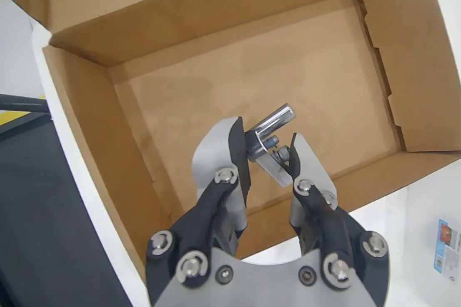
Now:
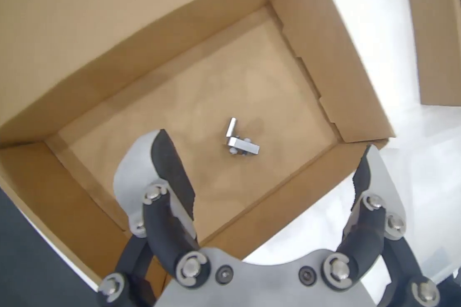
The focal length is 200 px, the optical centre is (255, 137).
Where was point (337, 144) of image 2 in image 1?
[397, 152]
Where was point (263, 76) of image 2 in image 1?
[334, 59]
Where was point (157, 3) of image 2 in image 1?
out of view
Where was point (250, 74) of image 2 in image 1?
[322, 54]
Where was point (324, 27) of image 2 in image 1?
[413, 17]
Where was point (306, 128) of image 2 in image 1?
[367, 126]
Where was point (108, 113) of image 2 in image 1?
[175, 57]
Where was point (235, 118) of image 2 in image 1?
[295, 95]
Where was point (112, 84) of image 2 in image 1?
[189, 25]
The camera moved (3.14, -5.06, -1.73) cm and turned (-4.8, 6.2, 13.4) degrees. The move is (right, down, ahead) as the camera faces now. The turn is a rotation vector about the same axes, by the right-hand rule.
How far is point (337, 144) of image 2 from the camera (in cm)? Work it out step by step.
Match in image 1: (397, 152)
Lens distortion: small
With the camera's turn undone = (397, 152) rotated by (4.8, -6.2, -13.4) degrees = (365, 106)
Disparity in y = 106 − 144 = -38 px
Pixels from centre = 106 − 137 = -31 px
Depth = (focal length × move down − pixels from centre × move ahead) ÷ disparity = (200 × (-5.06) − (-31) × (-1.73)) ÷ (-38) = (-1012 − 53.63) ÷ (-38) = -1065.63 ÷ (-38) = 28.0 cm
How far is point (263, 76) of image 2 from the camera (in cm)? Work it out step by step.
Match in image 1: (334, 59)
Lens distortion: small
With the camera's turn undone = (334, 59) rotated by (4.8, -6.2, -13.4) degrees = (291, 28)
Disparity in y = 28 − 76 = -48 px
Pixels from centre = 28 − 137 = -109 px
Depth = (focal length × move down − pixels from centre × move ahead) ÷ disparity = (200 × (-5.06) − (-109) × (-1.73)) ÷ (-48) = (-1012 − 188.57) ÷ (-48) = -1200.57 ÷ (-48) = 25.0 cm
